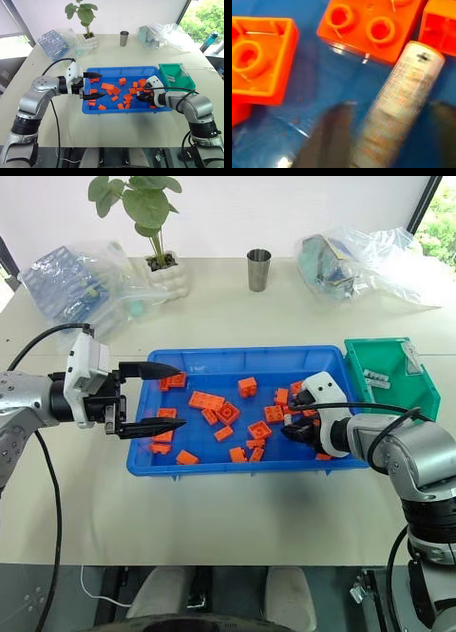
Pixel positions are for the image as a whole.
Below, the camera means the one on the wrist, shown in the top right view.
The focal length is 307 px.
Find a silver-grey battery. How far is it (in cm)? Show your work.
Position in the image: (400, 111)
Edges: (373, 102), (413, 123)
Apparent size = √((413 − 373)² + (123 − 102)²) = 45 px
Real size ≈ 1.5 cm
Distance = focal length × real size / apparent size = 307 × 1.5 / 45 = 10.2 cm
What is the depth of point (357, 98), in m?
0.119
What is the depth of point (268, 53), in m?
0.118
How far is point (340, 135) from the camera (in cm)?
7.9
